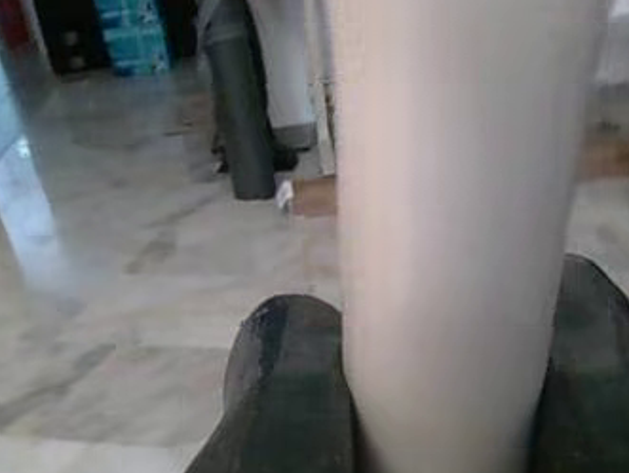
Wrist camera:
Question: Depth to the white broom handle at pixel <449, 223>, please.
A. 13 cm
B. 6 cm
C. 65 cm
D. 30 cm
Answer: B

Question: depth from camera for the surface at <561, 434>
A. 13 cm
B. 7 cm
Answer: B

Question: What's the camera's distance to the surface at <413, 190>?
A. 6 cm
B. 3 cm
Answer: A

